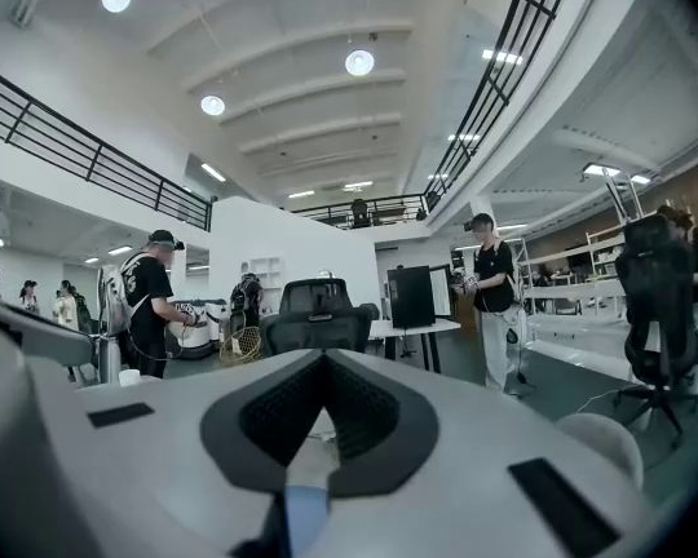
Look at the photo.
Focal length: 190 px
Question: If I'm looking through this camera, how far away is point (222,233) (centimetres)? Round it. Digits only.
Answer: 385

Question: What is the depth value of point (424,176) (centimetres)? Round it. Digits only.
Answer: 626

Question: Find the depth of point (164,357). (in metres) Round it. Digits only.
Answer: 0.94

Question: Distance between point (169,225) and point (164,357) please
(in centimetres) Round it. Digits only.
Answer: 343

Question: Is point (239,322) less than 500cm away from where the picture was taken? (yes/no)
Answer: yes

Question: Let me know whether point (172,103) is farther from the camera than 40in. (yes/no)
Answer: yes

